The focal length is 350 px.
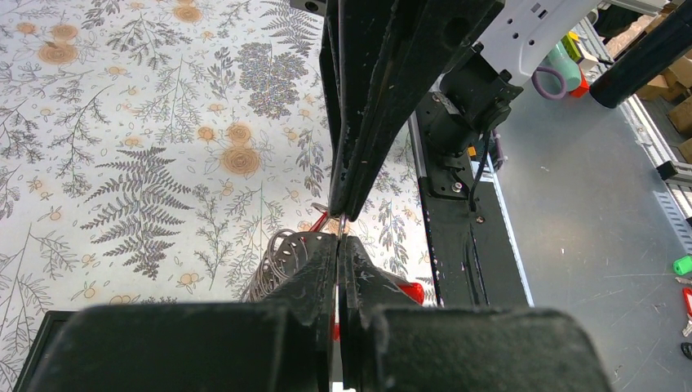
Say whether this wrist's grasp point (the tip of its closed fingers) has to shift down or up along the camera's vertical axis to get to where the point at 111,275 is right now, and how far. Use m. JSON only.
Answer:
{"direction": "down", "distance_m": 0.052}

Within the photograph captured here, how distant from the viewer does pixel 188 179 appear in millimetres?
394

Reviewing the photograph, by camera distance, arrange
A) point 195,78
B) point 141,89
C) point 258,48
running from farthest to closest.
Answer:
point 258,48 → point 195,78 → point 141,89

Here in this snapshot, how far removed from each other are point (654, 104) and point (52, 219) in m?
3.555

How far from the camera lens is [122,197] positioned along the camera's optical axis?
36.4 centimetres

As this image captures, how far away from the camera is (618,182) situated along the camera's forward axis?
60.5 cm

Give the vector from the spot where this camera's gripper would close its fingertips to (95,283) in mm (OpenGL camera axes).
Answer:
(-228, -58, -168)

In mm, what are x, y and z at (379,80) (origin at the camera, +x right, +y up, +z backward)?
(10, 37, -110)

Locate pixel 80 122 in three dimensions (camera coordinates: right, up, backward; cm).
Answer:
(-30.2, 8.7, -39.2)

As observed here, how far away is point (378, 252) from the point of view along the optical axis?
41.3 cm

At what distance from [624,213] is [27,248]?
0.787 m

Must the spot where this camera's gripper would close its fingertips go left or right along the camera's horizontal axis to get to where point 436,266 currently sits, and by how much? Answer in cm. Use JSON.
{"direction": "right", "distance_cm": 11.0}

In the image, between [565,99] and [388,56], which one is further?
[565,99]

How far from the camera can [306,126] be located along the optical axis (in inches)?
18.90

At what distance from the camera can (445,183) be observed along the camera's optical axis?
19.12 inches

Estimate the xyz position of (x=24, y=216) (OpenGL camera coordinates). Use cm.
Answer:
(-30.7, -1.5, -32.9)

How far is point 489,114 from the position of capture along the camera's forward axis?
41.7cm

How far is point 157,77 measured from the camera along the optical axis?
0.453 m

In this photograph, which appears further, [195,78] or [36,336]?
[195,78]

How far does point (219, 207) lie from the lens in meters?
0.388

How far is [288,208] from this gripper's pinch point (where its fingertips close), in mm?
269

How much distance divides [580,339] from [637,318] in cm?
58.8

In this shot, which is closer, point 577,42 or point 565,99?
point 565,99

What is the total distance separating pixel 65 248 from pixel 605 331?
0.615m

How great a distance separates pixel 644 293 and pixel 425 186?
348mm

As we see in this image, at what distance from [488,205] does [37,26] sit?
2.092 ft

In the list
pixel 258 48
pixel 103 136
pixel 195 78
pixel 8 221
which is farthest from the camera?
pixel 258 48
